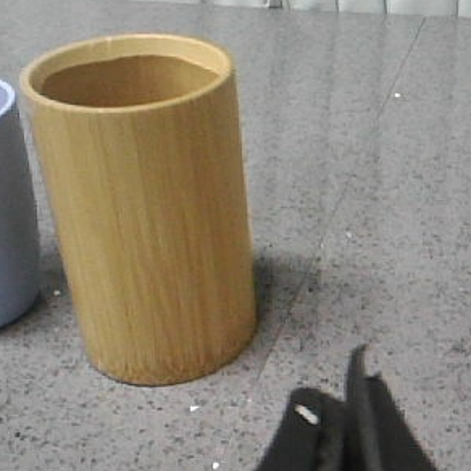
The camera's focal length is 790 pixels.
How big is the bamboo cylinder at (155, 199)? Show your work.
Physical span ≈ 15.1 cm
Opposite edges: (117, 36), (198, 377)
Span in the image = sqrt((198 - 117)^2 + (377 - 36)^2) = 350 px
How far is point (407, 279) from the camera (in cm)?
40.8
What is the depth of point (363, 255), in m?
0.429
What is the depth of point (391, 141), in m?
0.548
